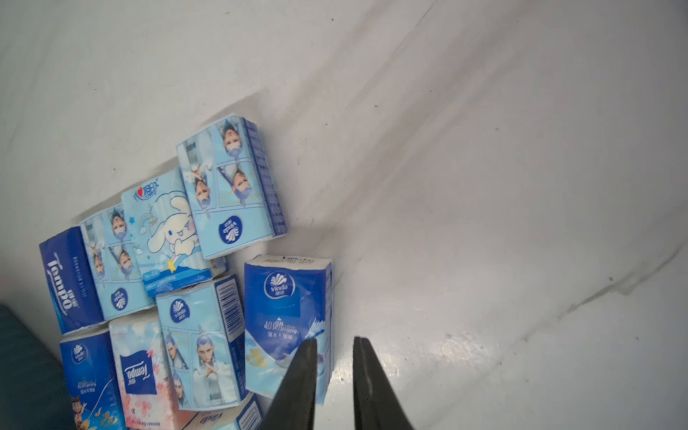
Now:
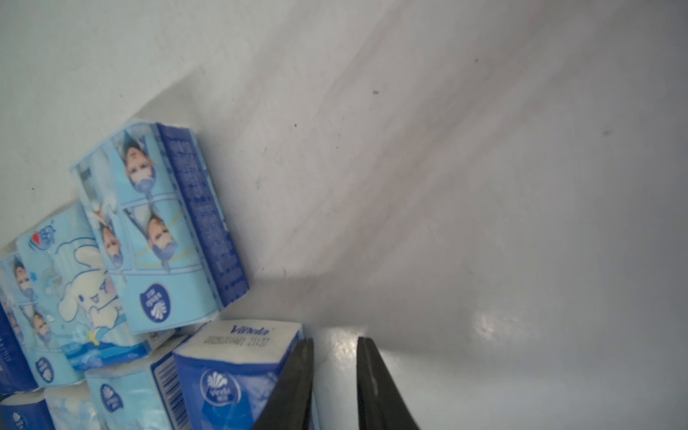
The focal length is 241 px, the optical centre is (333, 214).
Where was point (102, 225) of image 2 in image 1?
[197, 179]
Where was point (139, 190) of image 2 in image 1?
[230, 155]
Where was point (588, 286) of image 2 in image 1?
[495, 214]
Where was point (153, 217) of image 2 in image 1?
[237, 172]
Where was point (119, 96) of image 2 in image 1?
[203, 104]
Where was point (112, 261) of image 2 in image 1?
[200, 204]
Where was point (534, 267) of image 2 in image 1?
[466, 205]
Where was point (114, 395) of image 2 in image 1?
[183, 306]
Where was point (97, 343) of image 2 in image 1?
[174, 268]
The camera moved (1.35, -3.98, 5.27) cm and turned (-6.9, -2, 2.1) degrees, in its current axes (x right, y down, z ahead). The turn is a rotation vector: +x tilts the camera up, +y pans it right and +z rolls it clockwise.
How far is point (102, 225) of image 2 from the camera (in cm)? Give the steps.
Match in image 1: (197, 179)
Lens distortion: small
With the camera's turn undone = (197, 179) rotated by (6.9, 2, -2.1) degrees = (203, 155)
Disparity in x = 203 − 102 = 101 px
Pixels from centre = 203 − 333 = -130 px
Depth = (focal length × move right − pixels from centre × move ahead) / disparity = (241 × 1.35 − (-130) × 5.27) / 101 = (325.35 − (-685.1)) / 101 = 1010.45 / 101 = 10.0 cm
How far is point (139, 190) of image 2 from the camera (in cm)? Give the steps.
Match in image 1: (230, 155)
Lens distortion: small
With the camera's turn undone = (230, 155) rotated by (6.9, 2, -2.1) degrees = (234, 128)
Disparity in x = 234 − 139 = 95 px
Pixels from centre = 234 − 333 = -99 px
Depth = (focal length × move right − pixels from centre × move ahead) / disparity = (241 × 1.35 − (-99) × 5.27) / 95 = (325.35 − (-521.73)) / 95 = 847.08 / 95 = 8.9 cm
